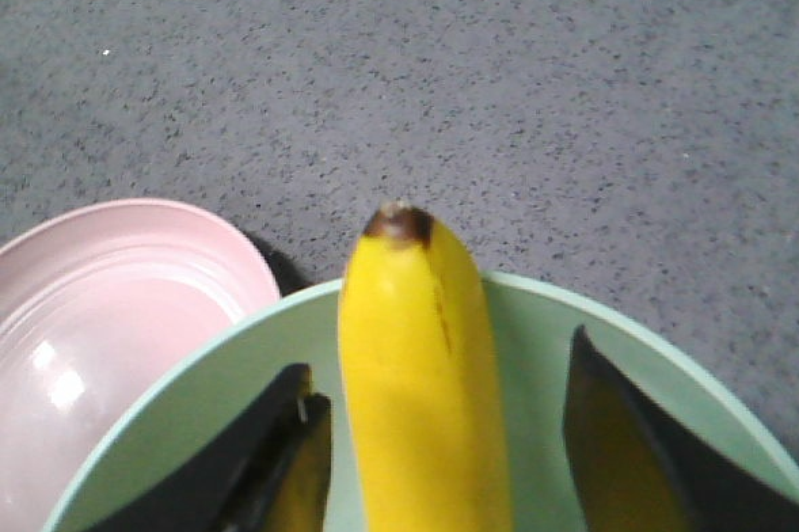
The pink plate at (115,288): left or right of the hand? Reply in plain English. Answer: In this image, the pink plate sits on the gripper's left.
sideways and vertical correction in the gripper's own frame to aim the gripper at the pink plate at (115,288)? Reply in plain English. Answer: The sideways and vertical offset from the gripper's axis to the pink plate at (115,288) is 154 millimetres left and 70 millimetres down.
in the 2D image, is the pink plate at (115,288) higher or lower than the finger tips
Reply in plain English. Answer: In the 2D image, the pink plate at (115,288) appears higher than the finger tips.
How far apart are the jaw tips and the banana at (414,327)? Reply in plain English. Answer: The straight-line distance between the gripper tips and the banana at (414,327) is 41 millimetres.
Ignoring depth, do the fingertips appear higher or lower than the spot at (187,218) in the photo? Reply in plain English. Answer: The fingertips are lower in the photo.
